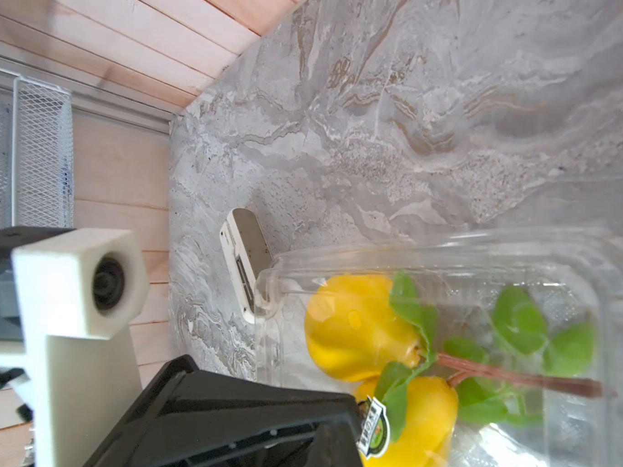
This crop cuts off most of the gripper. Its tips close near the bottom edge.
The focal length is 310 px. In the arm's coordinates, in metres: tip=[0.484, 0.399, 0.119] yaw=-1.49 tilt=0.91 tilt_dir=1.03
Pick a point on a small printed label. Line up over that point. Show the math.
Small printed label: pixel (373, 426)
Spot straight below the gripper: (400, 408)
Offset right in the image ≈ -0.005 m
Offset up in the image ≈ -0.006 m
Image right, in the arm's axes = (cos(yaw), sin(yaw)) = (cos(-1.49), sin(-1.49)) = (0.081, -0.997)
Image up, in the arm's axes = (-sin(yaw), cos(yaw)) = (0.997, 0.081)
Move = offset right × image right + offset up × image up = -0.005 × (0.081, -0.997) + (-0.006) × (0.997, 0.081) = (-0.006, 0.004) m
Goal = tip + move = (0.484, 0.399) + (-0.006, 0.004) = (0.478, 0.403) m
Length of the move = √((-0.006)² + 0.004²) = 0.007 m
Already lined up (within 0.02 m)? 0.007 < 0.02, so yes
